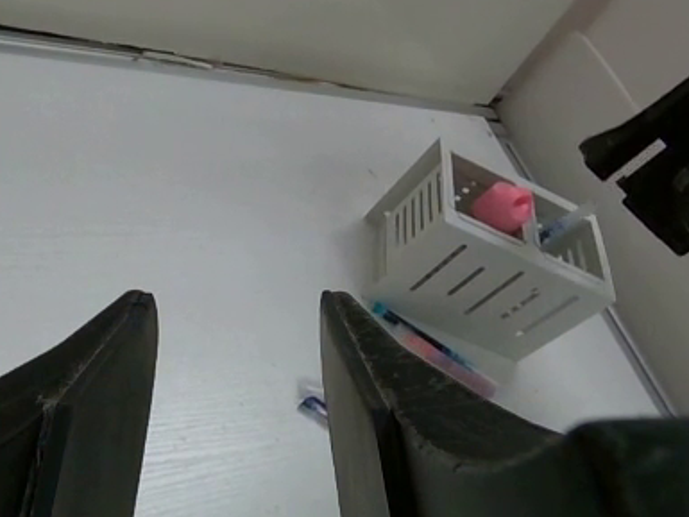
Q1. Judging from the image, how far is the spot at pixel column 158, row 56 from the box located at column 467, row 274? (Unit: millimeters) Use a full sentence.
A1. The actual distance between the spot at pixel column 158, row 56 and the box located at column 467, row 274 is close to 389 mm.

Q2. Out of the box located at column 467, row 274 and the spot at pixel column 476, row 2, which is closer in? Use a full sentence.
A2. For the box located at column 467, row 274 versus the spot at pixel column 476, row 2, closer to the camera is the box located at column 467, row 274.

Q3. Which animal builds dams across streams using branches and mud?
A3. The beaver builds dams from branches and mud.

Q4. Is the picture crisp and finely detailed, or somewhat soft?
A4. Somewhat soft

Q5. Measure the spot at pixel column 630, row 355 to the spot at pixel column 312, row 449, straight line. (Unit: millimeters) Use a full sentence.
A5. The direct distance between the spot at pixel column 630, row 355 and the spot at pixel column 312, row 449 works out to 484 mm.

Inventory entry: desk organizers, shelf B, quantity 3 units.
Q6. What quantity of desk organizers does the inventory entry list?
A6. The entry lists 3 units.

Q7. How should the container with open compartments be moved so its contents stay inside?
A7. Keep it upright and steady

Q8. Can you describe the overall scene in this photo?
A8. Dark gripper fingers reach over a mostly bare white surface. A white slotted organizer with a pink object inside stands near the right-hand corner, with a few pen-like items lying near it. Pale walls or panels border the surface.

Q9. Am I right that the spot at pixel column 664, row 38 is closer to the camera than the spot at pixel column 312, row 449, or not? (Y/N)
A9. N

